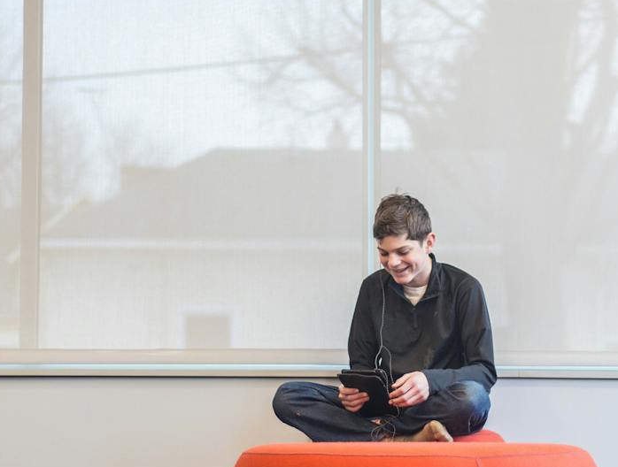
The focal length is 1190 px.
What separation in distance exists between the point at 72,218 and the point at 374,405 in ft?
4.70

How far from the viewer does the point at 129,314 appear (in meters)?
4.53

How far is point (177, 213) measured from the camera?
4557 millimetres

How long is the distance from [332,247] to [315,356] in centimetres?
42

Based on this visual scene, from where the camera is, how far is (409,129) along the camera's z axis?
4.54 meters

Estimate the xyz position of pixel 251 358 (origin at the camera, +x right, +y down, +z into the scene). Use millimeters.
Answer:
(-215, 468, 4474)

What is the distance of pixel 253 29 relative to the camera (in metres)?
4.59

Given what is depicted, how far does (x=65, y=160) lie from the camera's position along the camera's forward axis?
15.1 feet

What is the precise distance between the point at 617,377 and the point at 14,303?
2.27m

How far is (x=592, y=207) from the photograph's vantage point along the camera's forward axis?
176 inches

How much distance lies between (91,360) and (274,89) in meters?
1.23

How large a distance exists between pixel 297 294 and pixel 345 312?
192 millimetres

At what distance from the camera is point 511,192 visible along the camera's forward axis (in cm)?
449

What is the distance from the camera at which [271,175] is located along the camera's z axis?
4548 mm

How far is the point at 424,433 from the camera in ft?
12.5

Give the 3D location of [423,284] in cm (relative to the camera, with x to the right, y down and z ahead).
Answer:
(40, 18, 413)

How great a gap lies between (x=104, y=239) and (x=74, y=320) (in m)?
0.32

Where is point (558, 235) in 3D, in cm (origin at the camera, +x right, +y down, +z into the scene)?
(94, 1, 447)
